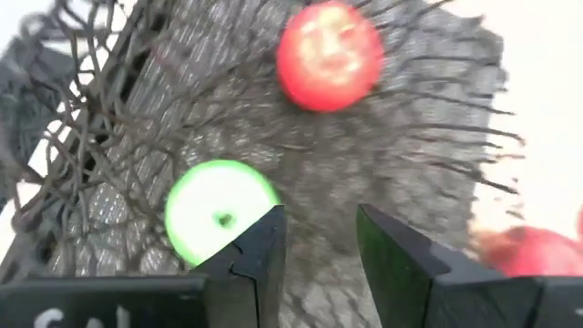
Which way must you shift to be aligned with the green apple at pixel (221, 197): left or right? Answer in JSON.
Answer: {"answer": "left"}
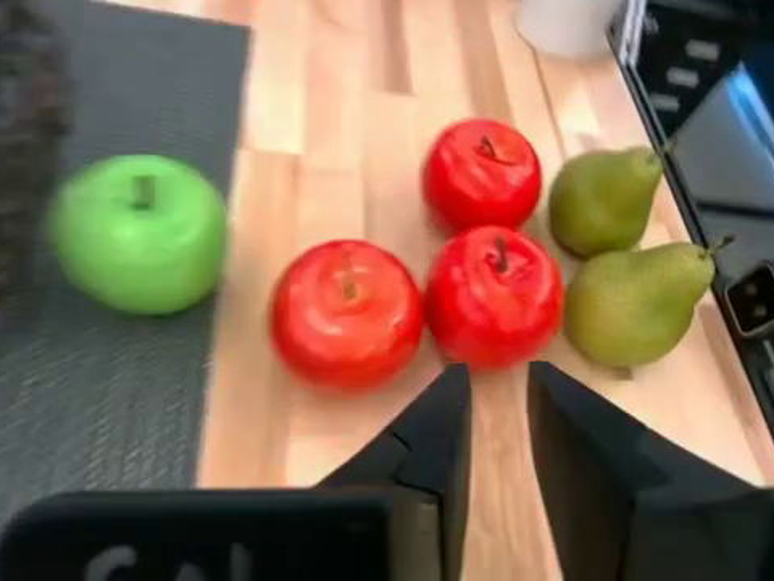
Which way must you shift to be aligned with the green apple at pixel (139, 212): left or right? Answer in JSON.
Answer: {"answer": "left"}
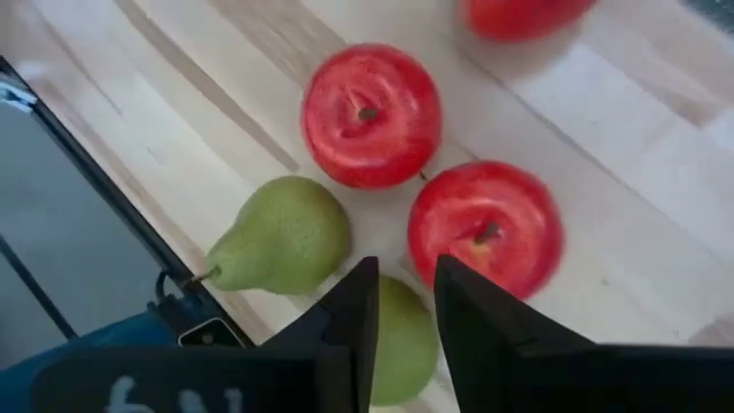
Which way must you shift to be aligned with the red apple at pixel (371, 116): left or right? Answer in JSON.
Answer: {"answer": "left"}
